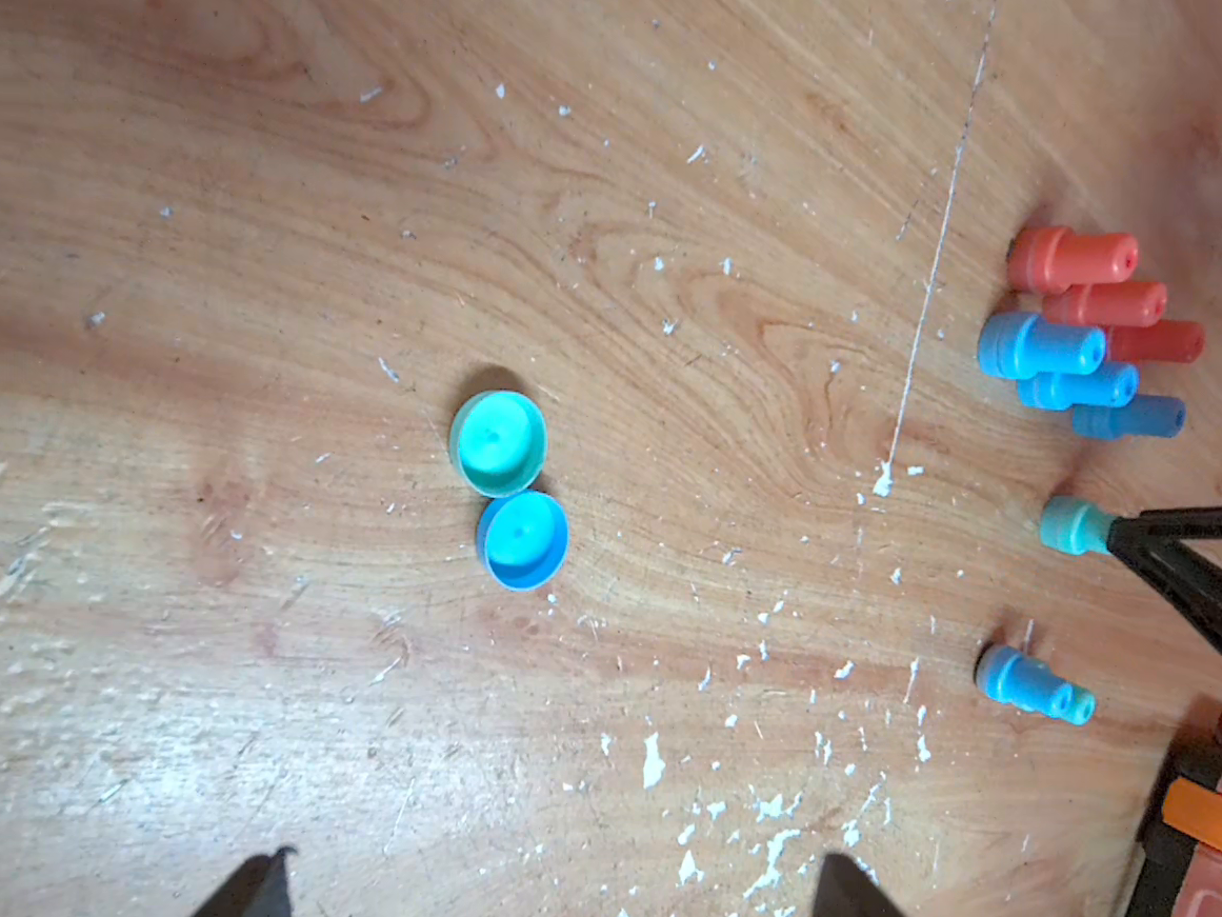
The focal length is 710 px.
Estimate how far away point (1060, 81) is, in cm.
29.3
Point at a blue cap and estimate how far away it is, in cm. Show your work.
Pixel: (522, 542)
Edges: (522, 491), (522, 591)
Span in the image = 591 - 491 = 100 px
Physical span ≈ 2.8 cm
Distance = focal length × physical span / span in the image = 710 × 2.8 / 100 = 19.9 cm
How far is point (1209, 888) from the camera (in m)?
0.50
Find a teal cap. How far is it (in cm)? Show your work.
Pixel: (500, 441)
Edges: (498, 391), (498, 498)
Span in the image = 498 - 391 = 107 px
Physical span ≈ 2.8 cm
Distance = focal length × physical span / span in the image = 710 × 2.8 / 107 = 18.6 cm
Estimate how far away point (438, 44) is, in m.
0.17
